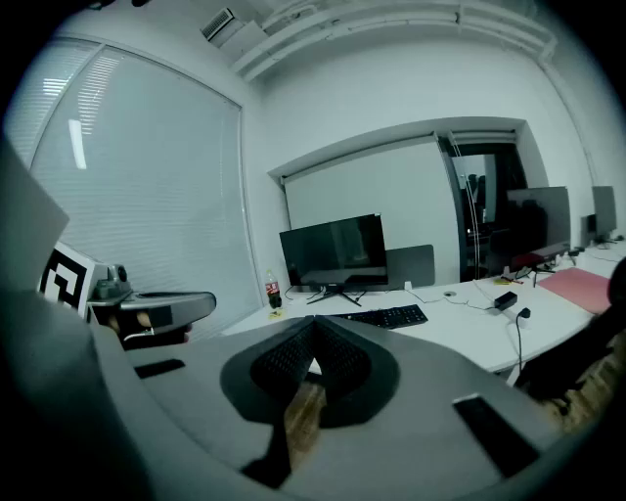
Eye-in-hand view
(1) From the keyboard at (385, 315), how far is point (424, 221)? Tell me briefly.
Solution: The distance of the keyboard at (385, 315) from point (424, 221) is about 69.9 centimetres.
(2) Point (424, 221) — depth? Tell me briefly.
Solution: From the viewpoint of this photo, point (424, 221) is 85.7 centimetres away.
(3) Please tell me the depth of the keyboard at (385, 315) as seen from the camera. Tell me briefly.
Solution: The keyboard at (385, 315) sits 55.6 centimetres from the camera.
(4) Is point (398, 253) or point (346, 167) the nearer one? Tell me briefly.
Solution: The nearer to the camera, of point (398, 253) and point (346, 167), is point (398, 253).
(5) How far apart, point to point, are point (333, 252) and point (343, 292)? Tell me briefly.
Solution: The vector from point (333, 252) to point (343, 292) has a length of 32.0 centimetres.
